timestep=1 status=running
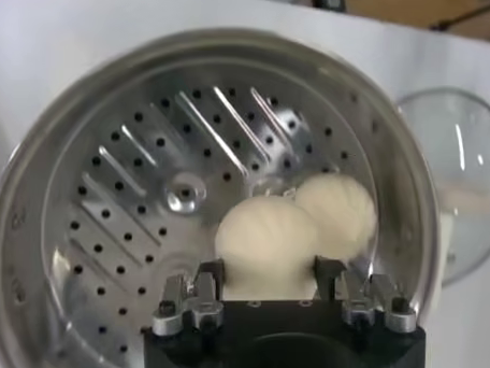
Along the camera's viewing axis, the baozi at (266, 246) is 22.3 cm out.
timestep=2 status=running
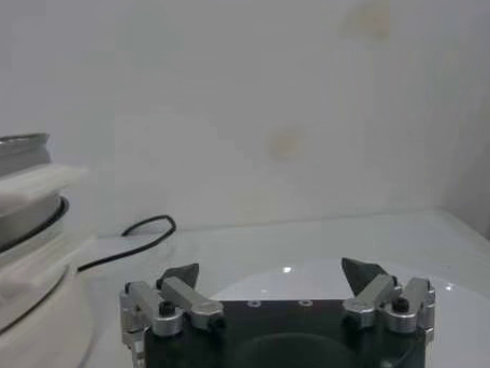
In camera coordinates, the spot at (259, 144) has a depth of 59.6 cm.
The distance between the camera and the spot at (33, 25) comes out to 57.1 cm.
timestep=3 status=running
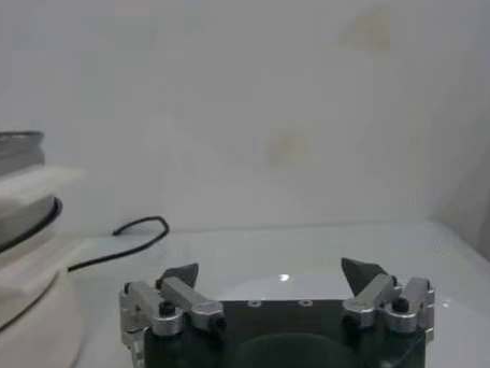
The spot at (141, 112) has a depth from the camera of 58.9 cm.
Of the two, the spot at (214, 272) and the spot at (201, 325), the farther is the spot at (214, 272).
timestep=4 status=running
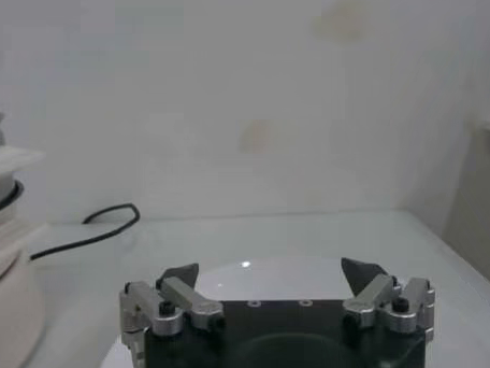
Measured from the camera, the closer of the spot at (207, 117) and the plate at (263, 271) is the plate at (263, 271).
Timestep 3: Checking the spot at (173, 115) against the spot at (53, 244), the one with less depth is the spot at (53, 244).
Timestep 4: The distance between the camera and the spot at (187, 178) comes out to 61.6 cm.
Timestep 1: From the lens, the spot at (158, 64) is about 24.8 cm away.
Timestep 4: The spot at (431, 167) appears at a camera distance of 60.5 cm.
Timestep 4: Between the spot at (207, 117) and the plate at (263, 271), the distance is 28.3 cm.
